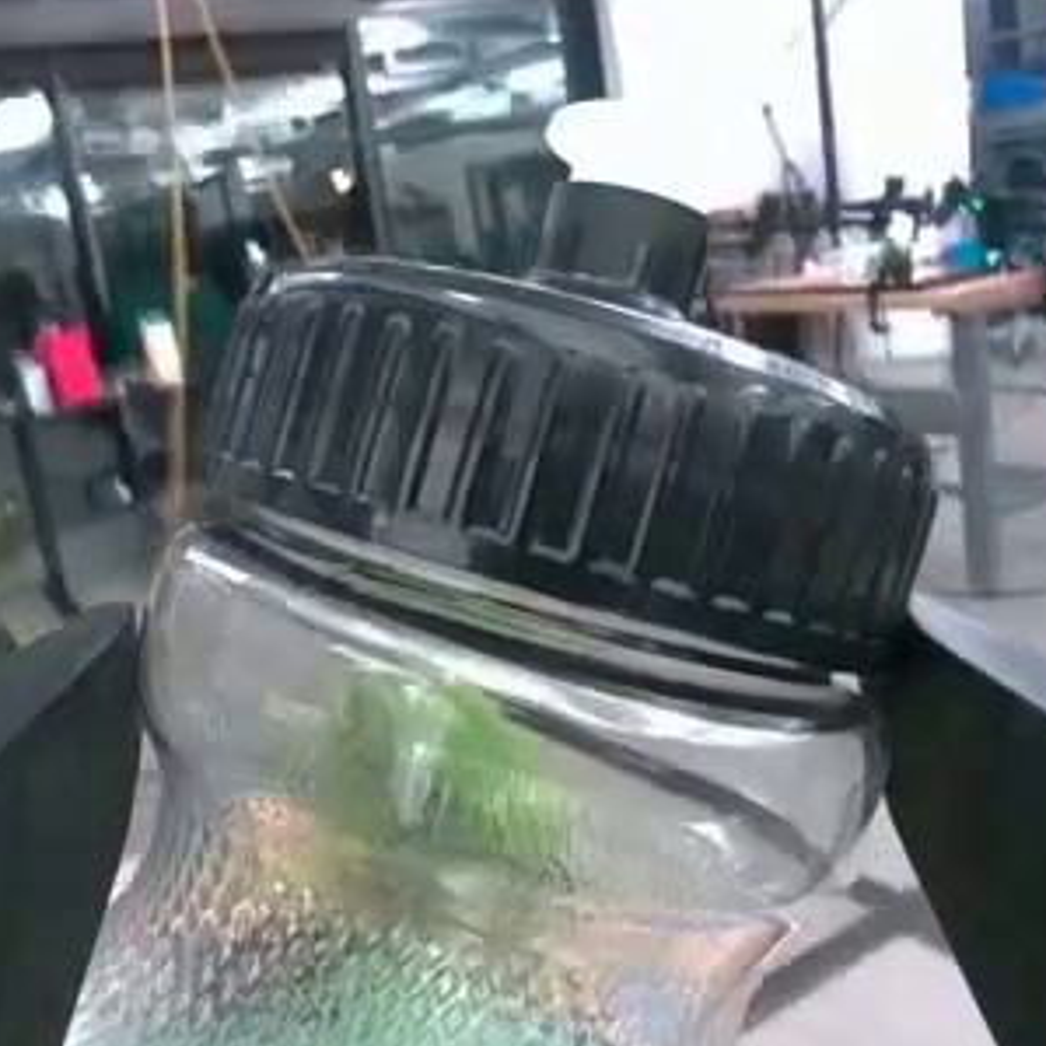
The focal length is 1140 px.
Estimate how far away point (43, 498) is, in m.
4.065
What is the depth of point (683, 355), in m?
0.081
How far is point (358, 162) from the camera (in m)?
4.700
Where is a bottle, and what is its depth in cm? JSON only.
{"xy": [533, 596], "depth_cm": 7.8}
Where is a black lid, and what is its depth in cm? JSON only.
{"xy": [502, 425], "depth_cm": 7.8}
